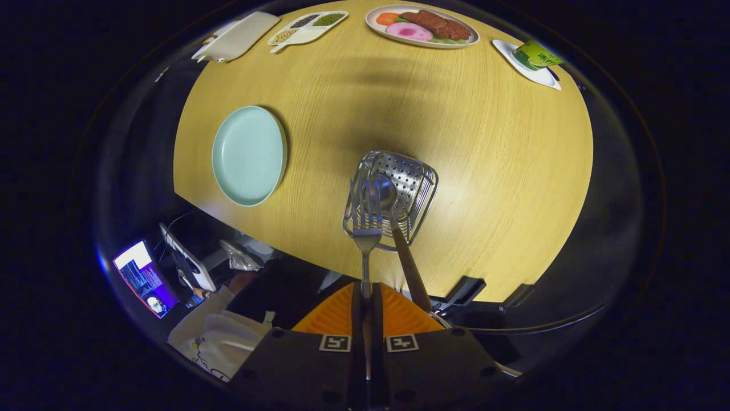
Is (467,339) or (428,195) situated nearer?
(467,339)

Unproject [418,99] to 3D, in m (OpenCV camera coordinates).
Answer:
(0.067, -0.181, 0.209)

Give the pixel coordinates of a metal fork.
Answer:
(365, 225)

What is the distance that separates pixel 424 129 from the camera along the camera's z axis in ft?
0.738

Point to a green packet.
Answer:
(528, 59)

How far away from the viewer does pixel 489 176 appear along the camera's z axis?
228 millimetres

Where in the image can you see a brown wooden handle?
(407, 265)

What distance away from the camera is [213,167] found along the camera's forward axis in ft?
0.907

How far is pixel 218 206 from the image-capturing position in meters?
0.354

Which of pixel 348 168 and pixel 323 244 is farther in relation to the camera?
pixel 323 244

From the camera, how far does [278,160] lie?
27.5cm

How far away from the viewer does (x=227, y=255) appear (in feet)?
2.856

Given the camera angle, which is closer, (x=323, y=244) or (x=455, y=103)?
(x=455, y=103)

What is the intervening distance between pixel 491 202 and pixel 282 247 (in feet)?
1.296

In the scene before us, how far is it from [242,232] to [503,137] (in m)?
0.557

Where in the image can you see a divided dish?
[308,27]

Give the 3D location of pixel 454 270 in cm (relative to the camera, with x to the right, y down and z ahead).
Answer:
(15.1, 11.7, 29.6)

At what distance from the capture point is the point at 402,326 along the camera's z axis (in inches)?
3.11

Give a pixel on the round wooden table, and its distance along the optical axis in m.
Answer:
(501, 172), 0.221 m

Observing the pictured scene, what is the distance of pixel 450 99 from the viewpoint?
0.198 m

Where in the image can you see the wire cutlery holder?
(419, 185)

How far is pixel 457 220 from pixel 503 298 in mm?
277

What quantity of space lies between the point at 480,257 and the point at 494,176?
0.160 m
